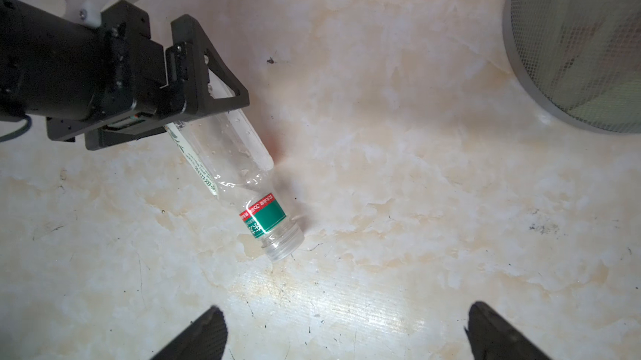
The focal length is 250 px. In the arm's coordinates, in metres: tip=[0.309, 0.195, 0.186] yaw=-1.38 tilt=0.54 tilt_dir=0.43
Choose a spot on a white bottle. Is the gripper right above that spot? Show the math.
White bottle: pixel (238, 183)
Spot straight below the gripper: (366, 234)
Error right in the picture: about -0.113 m
Error up in the picture: about 0.051 m
Picture right, in the arm's axes = (cos(yaw), sin(yaw)) = (cos(-1.38), sin(-1.38)) = (0.190, -0.982)
Picture up, in the arm's axes = (-sin(yaw), cos(yaw)) = (0.982, 0.190)
Move = error right * picture right + error up * picture up = -0.113 * (0.190, -0.982) + 0.051 * (0.982, 0.190) = (0.029, 0.121) m
Goal = tip + move = (0.309, 0.195) + (0.029, 0.121) = (0.338, 0.316) m
Distance to move = sqrt(0.029^2 + 0.121^2) = 0.124 m
Lined up (within 0.02 m)? 0.124 >= 0.02, so no
